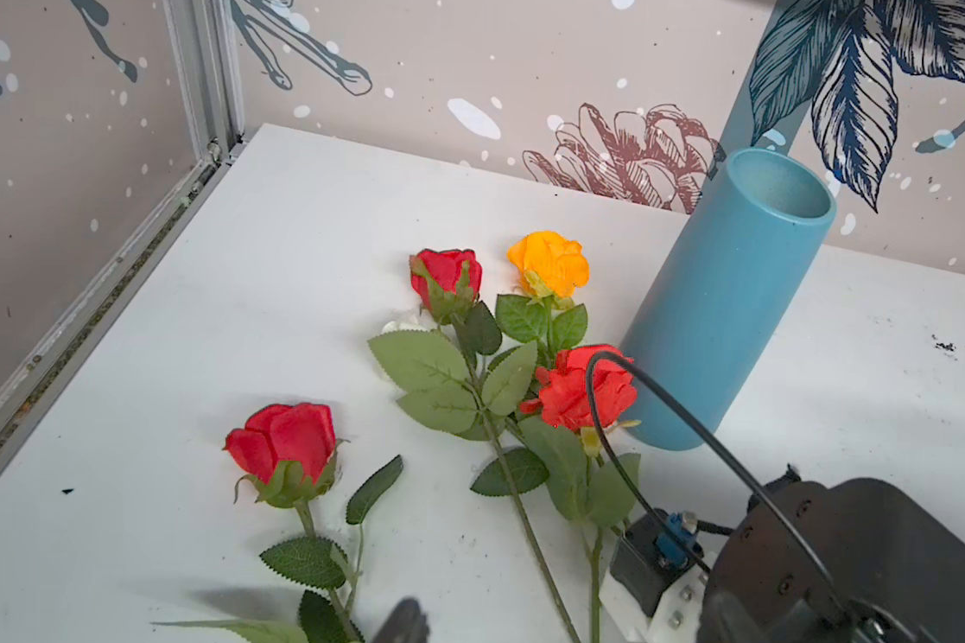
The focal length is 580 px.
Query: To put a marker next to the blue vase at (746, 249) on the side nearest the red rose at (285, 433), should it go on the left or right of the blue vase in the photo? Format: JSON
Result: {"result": "left"}
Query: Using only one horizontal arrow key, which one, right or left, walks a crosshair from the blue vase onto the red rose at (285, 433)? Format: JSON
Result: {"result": "left"}
